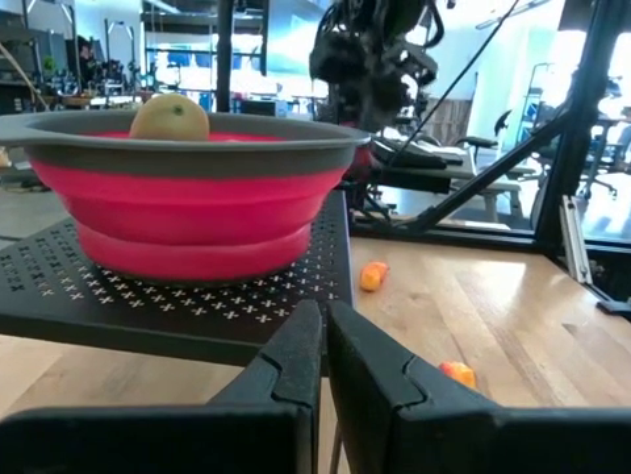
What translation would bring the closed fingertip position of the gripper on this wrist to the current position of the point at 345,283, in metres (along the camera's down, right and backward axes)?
(0.007, 0.016, -0.137)

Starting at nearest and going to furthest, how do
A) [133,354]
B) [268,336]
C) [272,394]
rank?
[272,394]
[268,336]
[133,354]

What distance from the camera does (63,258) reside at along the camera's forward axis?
0.790ft

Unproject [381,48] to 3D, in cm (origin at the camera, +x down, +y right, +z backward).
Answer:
(-21.7, 7.5, -50.0)

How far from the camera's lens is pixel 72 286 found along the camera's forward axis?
212mm

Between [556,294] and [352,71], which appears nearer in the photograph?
[352,71]

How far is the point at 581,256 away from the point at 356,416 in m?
0.746

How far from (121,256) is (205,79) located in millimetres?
4782

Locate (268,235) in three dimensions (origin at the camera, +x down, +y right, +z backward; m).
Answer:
(-0.001, -0.024, -0.214)

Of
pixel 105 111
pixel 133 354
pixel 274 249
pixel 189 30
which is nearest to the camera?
pixel 274 249

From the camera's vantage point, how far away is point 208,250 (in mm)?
203

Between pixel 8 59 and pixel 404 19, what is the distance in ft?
16.846

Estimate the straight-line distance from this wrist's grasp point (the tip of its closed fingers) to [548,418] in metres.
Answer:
0.076

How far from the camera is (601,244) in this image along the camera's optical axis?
805 millimetres

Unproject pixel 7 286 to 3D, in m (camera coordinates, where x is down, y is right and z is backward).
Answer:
(0.025, -0.159, -0.205)

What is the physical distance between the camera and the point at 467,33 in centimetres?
444.4

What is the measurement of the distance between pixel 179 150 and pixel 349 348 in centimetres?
11.1

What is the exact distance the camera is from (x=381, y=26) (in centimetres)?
51.0

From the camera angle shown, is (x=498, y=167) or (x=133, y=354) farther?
(x=498, y=167)

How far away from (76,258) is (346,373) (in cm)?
21.7

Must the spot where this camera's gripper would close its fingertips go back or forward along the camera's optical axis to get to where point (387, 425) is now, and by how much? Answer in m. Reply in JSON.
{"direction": "back", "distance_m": 0.045}

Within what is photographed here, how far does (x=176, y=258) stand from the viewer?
0.201 meters

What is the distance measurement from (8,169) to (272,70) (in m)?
4.743

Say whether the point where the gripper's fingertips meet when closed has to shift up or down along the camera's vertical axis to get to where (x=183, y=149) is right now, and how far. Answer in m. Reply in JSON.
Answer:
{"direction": "up", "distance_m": 0.054}

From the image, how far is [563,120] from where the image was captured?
709 mm

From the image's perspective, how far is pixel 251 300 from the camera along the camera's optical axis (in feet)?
0.714

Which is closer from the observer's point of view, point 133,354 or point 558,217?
point 133,354
